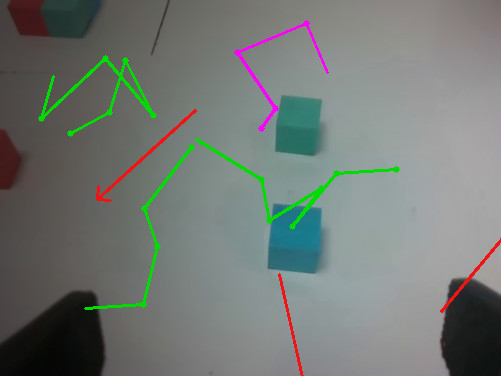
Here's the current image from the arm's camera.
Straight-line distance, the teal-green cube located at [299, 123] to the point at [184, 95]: 15.4 cm.
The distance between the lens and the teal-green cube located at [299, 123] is 46.5 cm.
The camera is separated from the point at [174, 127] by 51.4 cm.
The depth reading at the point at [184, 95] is 54.6 cm.
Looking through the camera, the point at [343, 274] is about 40.8 cm away.
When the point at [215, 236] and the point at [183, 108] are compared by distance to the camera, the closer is the point at [215, 236].
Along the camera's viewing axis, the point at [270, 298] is 39.3 cm out.
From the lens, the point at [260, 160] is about 48.7 cm away.
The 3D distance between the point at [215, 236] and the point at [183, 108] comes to 17.2 cm.
